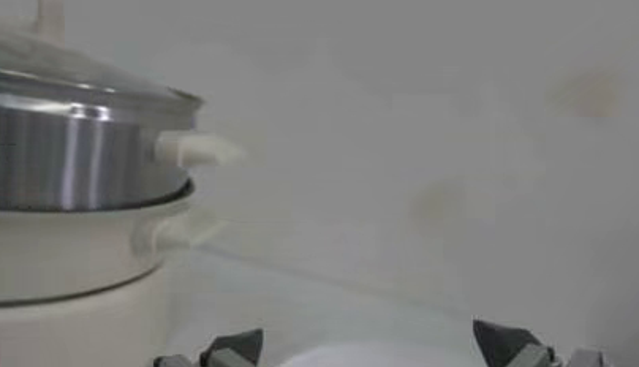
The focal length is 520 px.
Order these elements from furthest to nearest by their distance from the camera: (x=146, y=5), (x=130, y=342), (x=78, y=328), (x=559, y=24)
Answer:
(x=146, y=5)
(x=559, y=24)
(x=130, y=342)
(x=78, y=328)

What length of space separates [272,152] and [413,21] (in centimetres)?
24.9

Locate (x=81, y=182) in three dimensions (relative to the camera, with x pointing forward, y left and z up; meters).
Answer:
(0.316, 0.140, 0.000)

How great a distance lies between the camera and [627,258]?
662 millimetres

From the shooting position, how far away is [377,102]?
0.685 meters

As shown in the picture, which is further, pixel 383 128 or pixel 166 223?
pixel 383 128

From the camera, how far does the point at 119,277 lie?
355mm

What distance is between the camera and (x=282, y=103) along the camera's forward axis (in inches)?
27.84

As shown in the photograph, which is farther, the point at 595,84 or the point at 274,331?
the point at 595,84

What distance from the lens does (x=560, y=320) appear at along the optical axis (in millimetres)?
686

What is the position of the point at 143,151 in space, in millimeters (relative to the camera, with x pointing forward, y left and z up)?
(345, 114, 20)

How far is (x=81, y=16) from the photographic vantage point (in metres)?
0.755

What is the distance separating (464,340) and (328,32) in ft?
1.385

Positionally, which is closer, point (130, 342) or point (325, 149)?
point (130, 342)

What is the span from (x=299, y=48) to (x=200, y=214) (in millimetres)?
359

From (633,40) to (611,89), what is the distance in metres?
0.063

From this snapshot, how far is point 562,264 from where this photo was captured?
0.675 metres

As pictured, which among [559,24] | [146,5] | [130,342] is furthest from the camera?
[146,5]

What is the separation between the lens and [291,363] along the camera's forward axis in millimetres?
449

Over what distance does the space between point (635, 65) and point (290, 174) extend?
45.8 centimetres

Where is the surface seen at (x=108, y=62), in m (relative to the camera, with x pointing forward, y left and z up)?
(0.754, 0.294, 0.168)

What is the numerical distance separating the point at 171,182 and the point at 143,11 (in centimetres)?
45.3

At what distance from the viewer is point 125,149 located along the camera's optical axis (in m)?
0.335
